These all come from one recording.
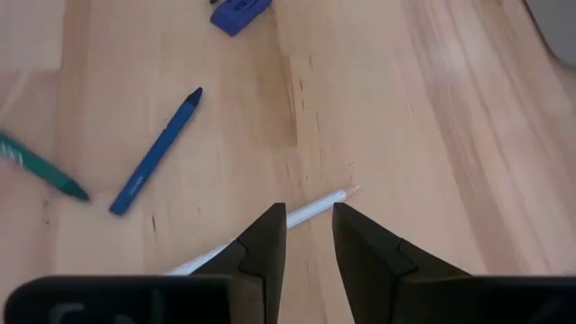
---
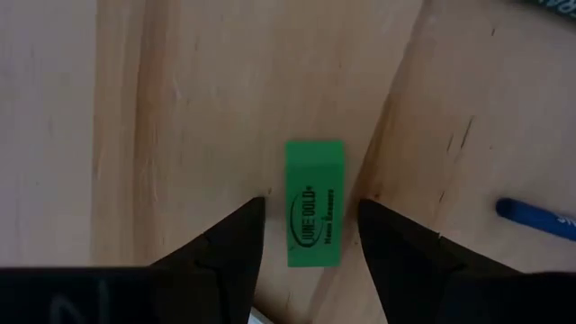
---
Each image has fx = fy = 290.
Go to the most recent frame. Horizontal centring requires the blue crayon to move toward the left.
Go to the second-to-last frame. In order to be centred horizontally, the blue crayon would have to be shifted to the right.
